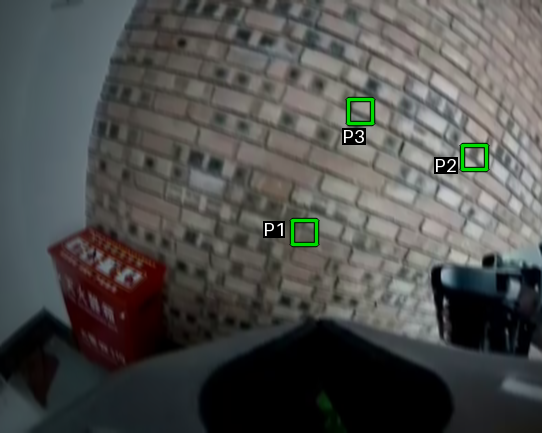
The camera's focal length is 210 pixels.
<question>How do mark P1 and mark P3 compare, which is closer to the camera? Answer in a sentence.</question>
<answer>Mark P3 is the nearer one.</answer>
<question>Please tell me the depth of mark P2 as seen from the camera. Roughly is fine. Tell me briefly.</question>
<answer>0.47 metres, roughly.</answer>
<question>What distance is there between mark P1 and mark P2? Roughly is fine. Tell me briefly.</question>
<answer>roughly 0.64 metres</answer>
